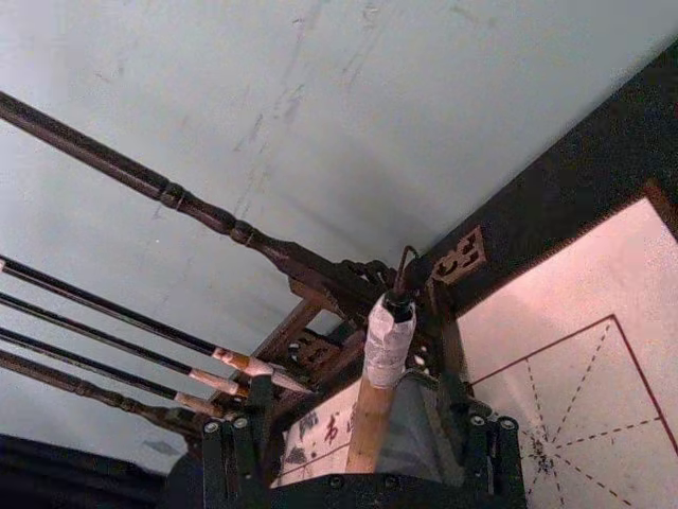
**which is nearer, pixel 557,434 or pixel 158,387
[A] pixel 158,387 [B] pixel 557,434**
B

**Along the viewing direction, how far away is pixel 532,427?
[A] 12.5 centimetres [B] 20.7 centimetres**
B

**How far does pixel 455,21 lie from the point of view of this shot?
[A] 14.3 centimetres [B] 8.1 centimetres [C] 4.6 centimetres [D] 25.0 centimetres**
D

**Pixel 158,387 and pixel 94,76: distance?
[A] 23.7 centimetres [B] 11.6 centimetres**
A

